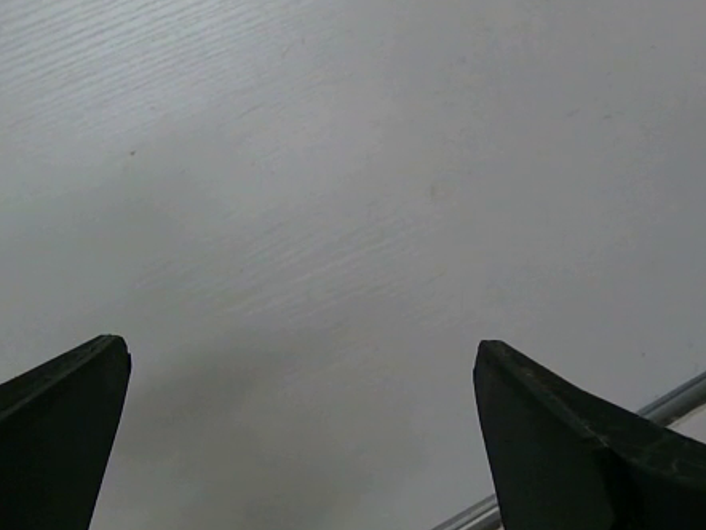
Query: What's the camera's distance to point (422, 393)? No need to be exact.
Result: 39cm, roughly.
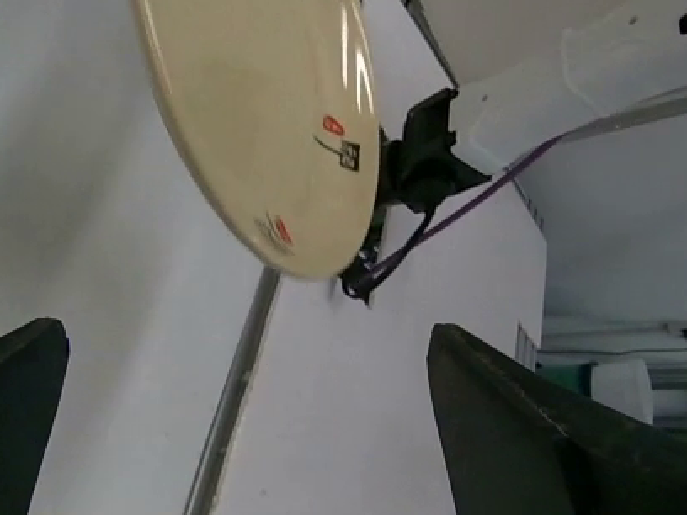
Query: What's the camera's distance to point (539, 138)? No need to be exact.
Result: 54cm, roughly.
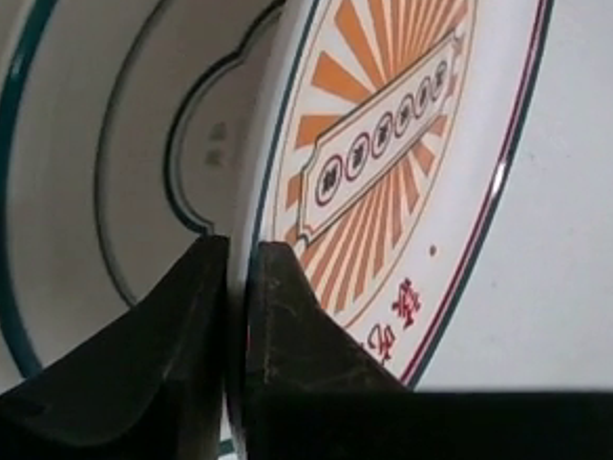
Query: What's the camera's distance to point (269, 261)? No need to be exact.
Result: 13cm, roughly.
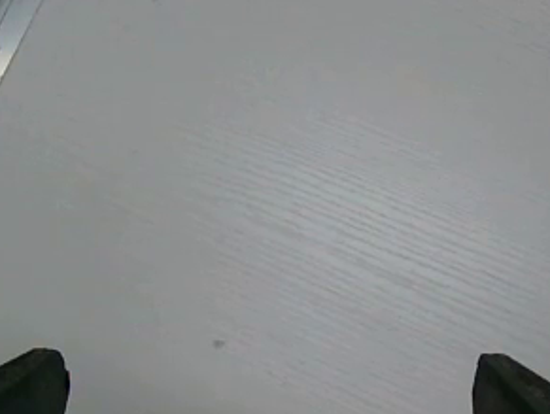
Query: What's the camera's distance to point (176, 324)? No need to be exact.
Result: 36cm, roughly.
